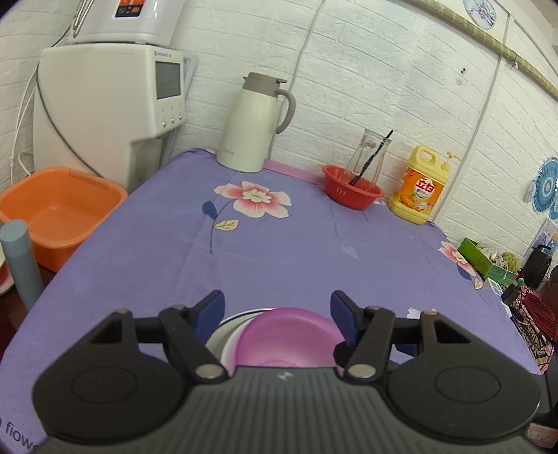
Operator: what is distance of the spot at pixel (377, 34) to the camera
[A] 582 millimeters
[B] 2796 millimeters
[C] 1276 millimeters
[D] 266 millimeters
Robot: [A] 582 millimeters
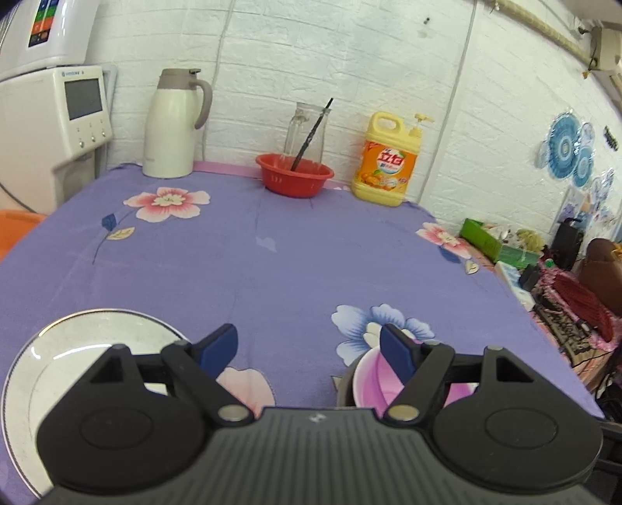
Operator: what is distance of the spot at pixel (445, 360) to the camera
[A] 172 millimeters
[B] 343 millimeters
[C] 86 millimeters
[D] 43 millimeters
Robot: [C] 86 millimeters
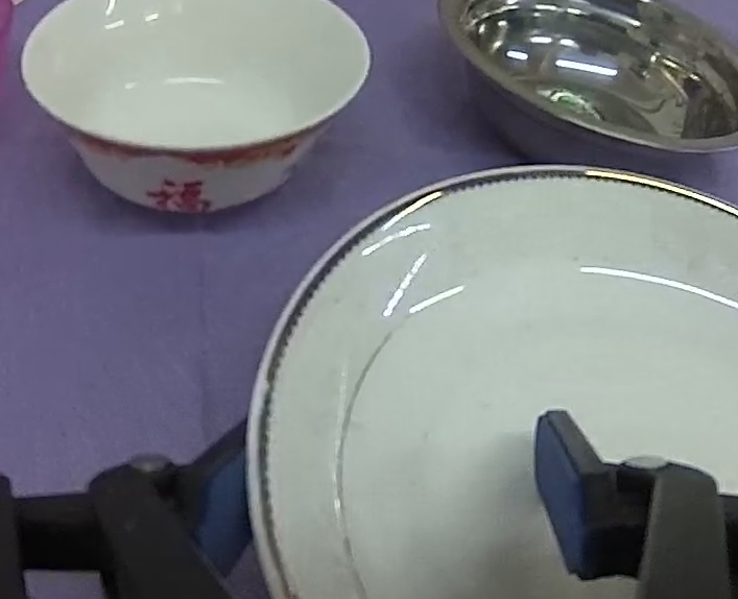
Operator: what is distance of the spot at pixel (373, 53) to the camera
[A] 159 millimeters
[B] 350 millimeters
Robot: [B] 350 millimeters
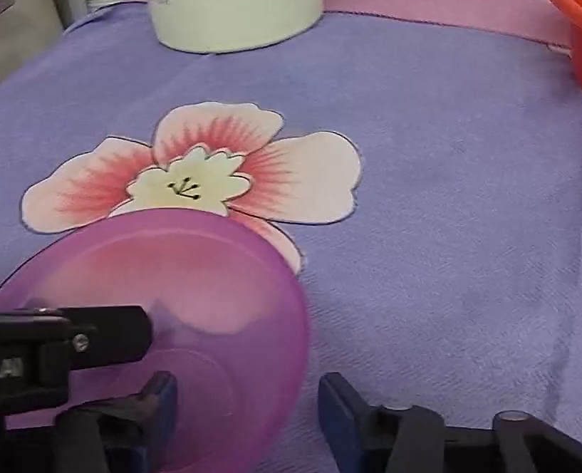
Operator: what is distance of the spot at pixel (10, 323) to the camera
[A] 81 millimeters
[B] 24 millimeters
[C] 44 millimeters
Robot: [A] 81 millimeters
